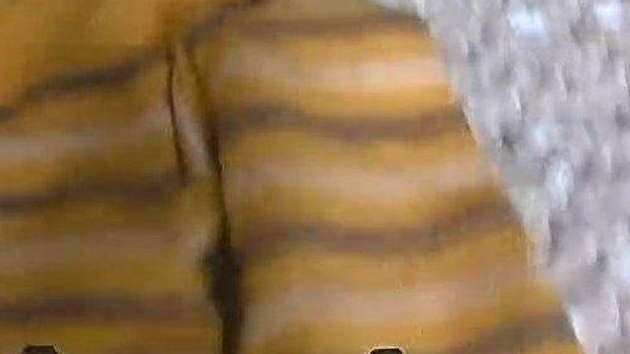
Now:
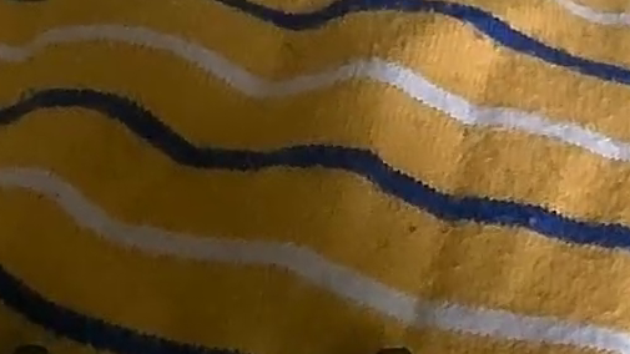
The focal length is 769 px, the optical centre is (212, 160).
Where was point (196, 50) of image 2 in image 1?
out of view
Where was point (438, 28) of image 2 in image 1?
out of view
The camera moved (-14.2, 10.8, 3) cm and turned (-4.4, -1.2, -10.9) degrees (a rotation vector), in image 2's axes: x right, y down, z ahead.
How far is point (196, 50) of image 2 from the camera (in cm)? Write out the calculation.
Match in image 1: out of view, so can't triangulate
Depth ≈ 15.6 cm
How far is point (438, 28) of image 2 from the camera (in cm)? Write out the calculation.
Match in image 1: out of view, so can't triangulate
Depth ≈ 15.1 cm
